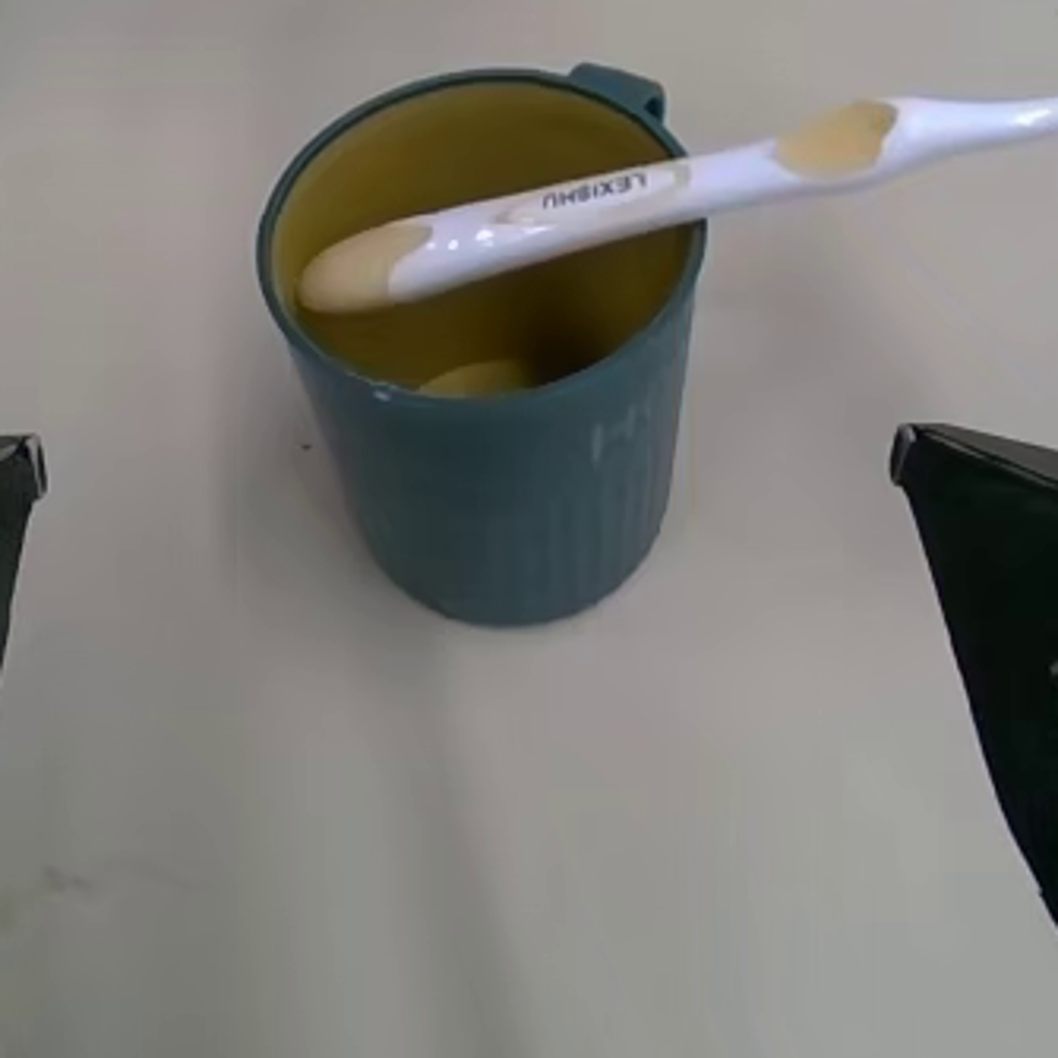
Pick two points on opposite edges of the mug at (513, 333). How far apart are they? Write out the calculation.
True size ≈ 11.0 cm
Endpoints: (420, 83), (610, 592)
Size in pixels = √((610 - 420)² + (592 - 83)²) = 543 px
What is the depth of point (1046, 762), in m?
0.082
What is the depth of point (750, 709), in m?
0.248
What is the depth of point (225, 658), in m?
0.268
